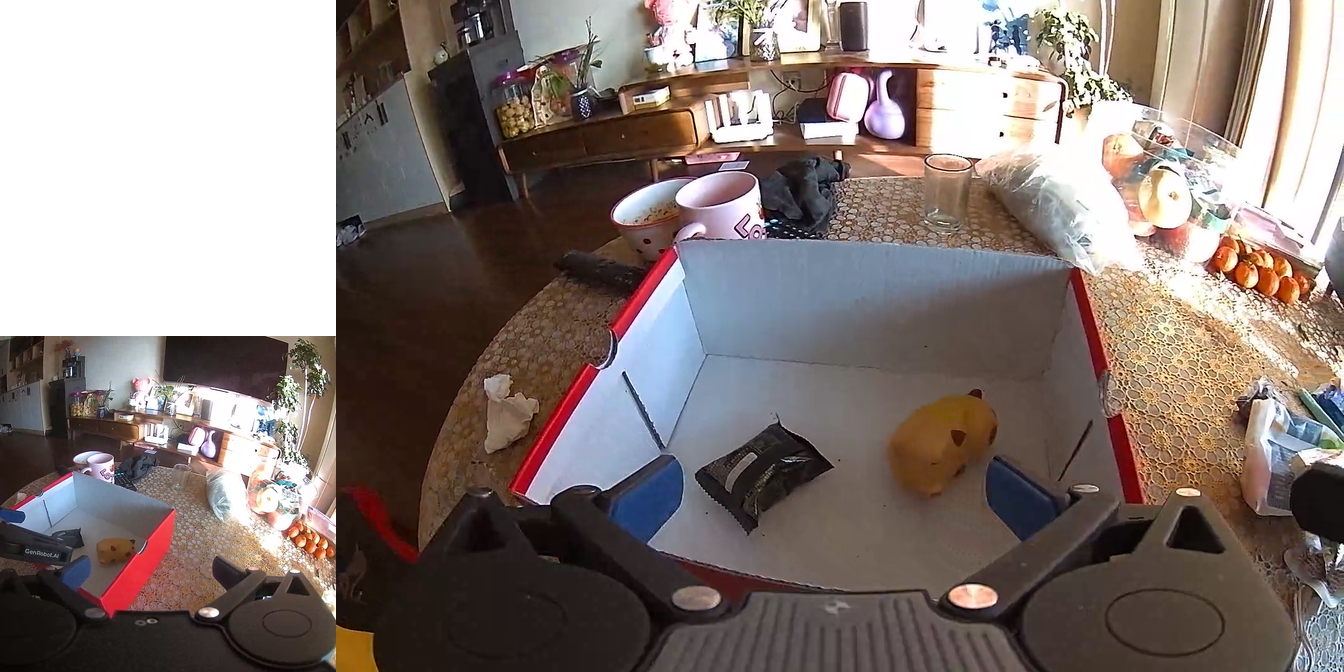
Prompt: In terms of distance to the camera, which is greater: the spot at pixel (94, 540) or the spot at pixel (151, 415)?
Response: Looks like the spot at pixel (151, 415).

Prompt: How far off is the spot at pixel (311, 526) from the spot at pixel (170, 448)?
Response: Looks like 1.60m.

Prompt: Estimate the true distance between the spot at pixel (6, 414) and the spot at pixel (301, 588).
Response: Around 4.96m.

Prompt: Estimate the camera's range to the spot at pixel (170, 448).
Response: The depth is 1.88m.

Prompt: Give me the depth of the spot at pixel (168, 410).
Response: It's about 1.71m away.

Prompt: Please report the distance between the lens and the spot at pixel (311, 526).
Response: I'd say 0.47m.

